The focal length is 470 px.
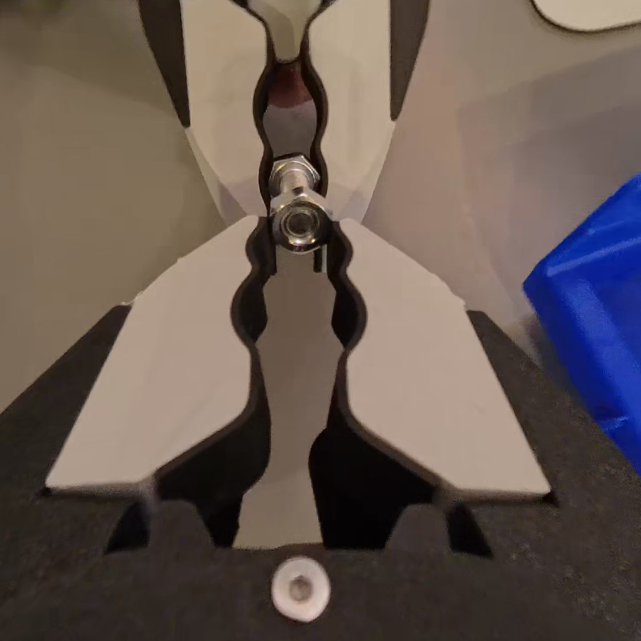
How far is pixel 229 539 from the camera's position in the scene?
8.84 inches

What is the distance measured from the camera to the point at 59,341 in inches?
9.89

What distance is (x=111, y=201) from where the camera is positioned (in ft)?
0.888

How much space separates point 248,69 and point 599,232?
0.136m

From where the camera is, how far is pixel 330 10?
0.456 ft

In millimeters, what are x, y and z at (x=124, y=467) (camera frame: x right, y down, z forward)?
(-27, 20, 66)

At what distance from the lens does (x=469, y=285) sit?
24.7 centimetres

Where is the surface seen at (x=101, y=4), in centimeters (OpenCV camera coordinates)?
(-15.9, -23.0, 30.7)

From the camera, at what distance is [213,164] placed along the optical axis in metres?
0.146

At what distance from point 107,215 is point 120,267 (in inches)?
1.41

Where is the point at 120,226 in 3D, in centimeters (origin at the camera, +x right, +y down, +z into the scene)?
(-11.8, -5.7, 26.6)

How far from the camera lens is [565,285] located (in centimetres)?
19.2

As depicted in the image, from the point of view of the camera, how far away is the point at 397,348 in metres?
0.086

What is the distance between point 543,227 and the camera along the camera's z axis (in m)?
0.252
